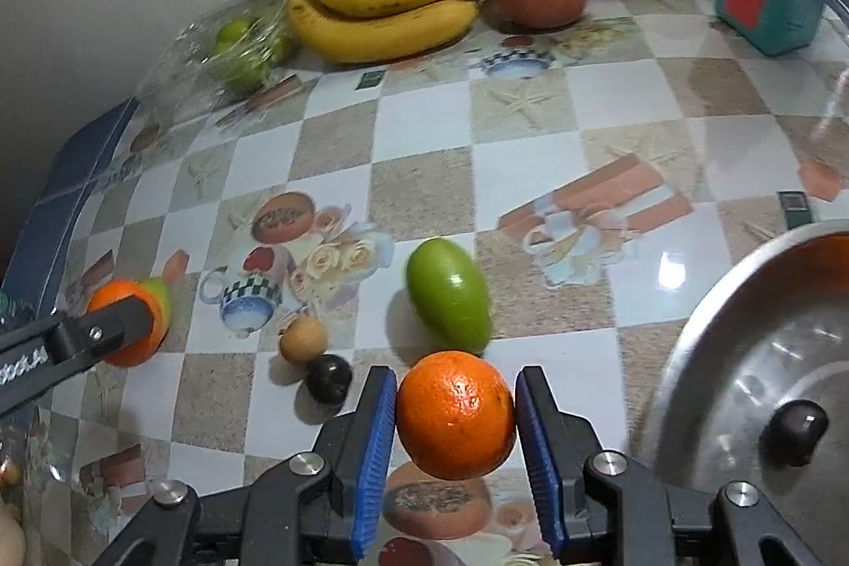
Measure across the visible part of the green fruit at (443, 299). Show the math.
Real span ≈ 3.6 cm
Edge pixels: (412, 309), (488, 287)
Apparent span = √((488 - 412)² + (309 - 287)²) = 79 px
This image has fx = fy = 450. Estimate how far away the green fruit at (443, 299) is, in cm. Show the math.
Depth = focal length · real span / apparent span = 450 · 3.6 / 79 = 20.5 cm
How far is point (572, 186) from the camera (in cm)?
24.3
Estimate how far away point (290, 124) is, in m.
0.336
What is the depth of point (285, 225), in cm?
28.9
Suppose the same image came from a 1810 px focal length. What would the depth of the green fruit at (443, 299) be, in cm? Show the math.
Depth = focal length · real span / apparent span = 1810 · 3.6 / 79 = 82.5 cm
